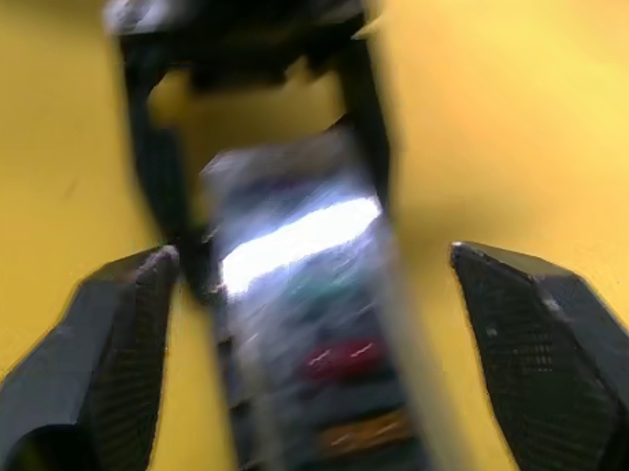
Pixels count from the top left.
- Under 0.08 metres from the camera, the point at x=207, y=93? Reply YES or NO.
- NO.
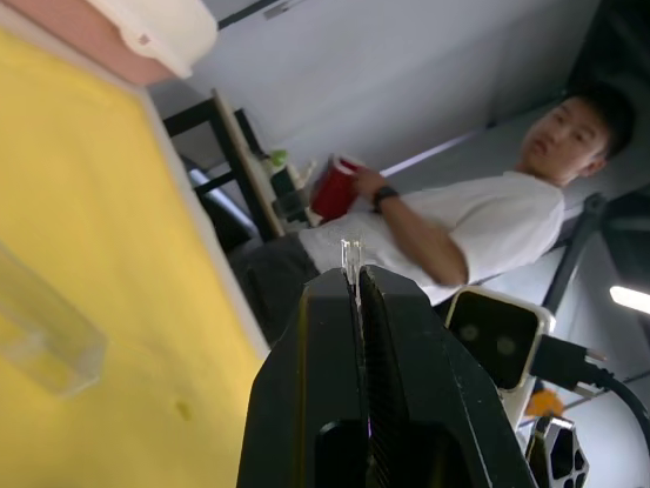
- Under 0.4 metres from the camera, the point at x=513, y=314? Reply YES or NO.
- YES.
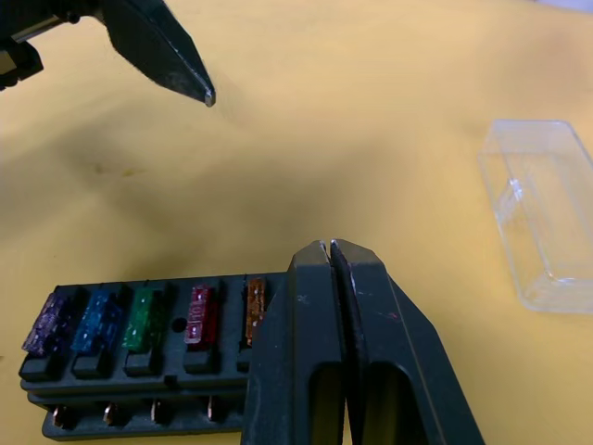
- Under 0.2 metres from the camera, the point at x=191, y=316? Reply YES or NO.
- YES.
